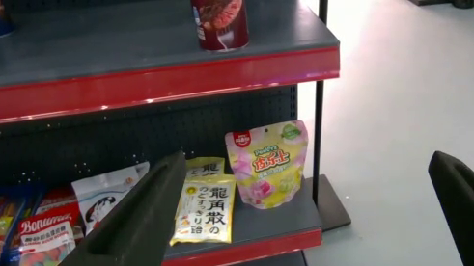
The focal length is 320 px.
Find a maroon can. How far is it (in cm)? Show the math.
Location: (219, 14)
Edge pixels: (198, 26), (246, 22)
Apparent size = √((246 − 198)² + (26 − 22)²) = 48 px
True size ≈ 5.8 cm
Depth = focal length × true size ÷ apparent size = 320 × 5.8 ÷ 48 = 38.7 cm
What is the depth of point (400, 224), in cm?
133.4
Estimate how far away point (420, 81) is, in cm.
207.5
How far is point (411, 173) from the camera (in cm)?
153.3
